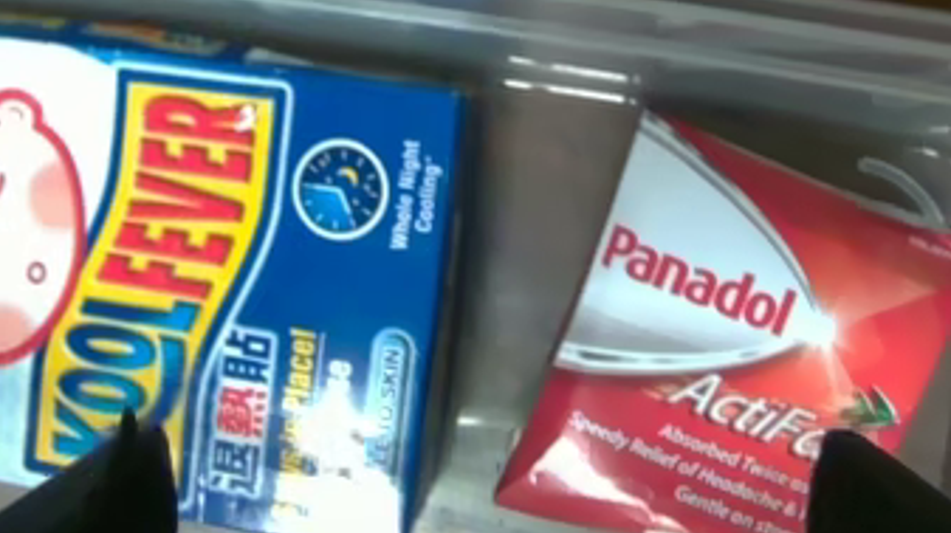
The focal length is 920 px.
Which side would I find the blue box at (63, 229) on relative to my fingers, left or right?
left

How far is the red Panadol packet at (771, 300) in front of your fingers, counting only the direction they point (centimeters)? Leave out the unit.
8.8

Sideways distance, fingertips to the red Panadol packet at (771, 300) (centimeters)?
right: 5.7

In the approach direction, what's the distance between the fingertips and the blue box at (63, 229) (centimeters)? Leave out the unit.
10.5

